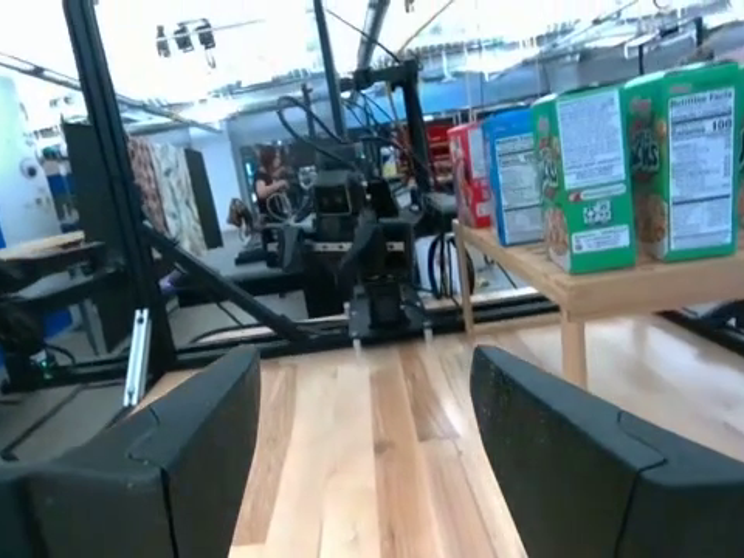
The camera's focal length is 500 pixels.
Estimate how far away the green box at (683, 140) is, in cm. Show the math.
Actual span: about 12.2 cm
Endpoints: (679, 68), (690, 258)
Span in the image = sqrt((690 - 679)^2 + (258 - 68)^2) = 190 px
Depth = focal length * actual span / span in the image = 500 * 12.2 / 190 = 32.1 cm
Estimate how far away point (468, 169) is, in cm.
60.2
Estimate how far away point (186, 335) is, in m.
0.95
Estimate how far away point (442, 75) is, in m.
4.31
